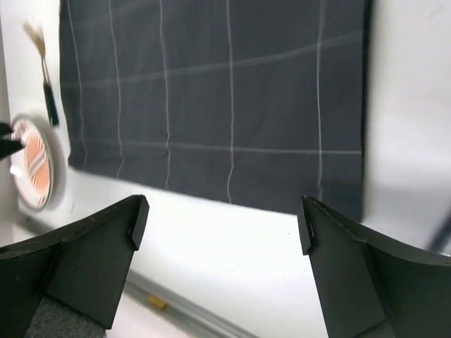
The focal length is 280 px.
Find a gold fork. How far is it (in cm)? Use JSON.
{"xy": [44, 67], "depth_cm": 52.1}
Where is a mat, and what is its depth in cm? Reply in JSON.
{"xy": [211, 91], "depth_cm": 30.8}
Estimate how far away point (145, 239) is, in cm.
41.4
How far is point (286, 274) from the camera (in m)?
0.288
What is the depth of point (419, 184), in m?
0.212
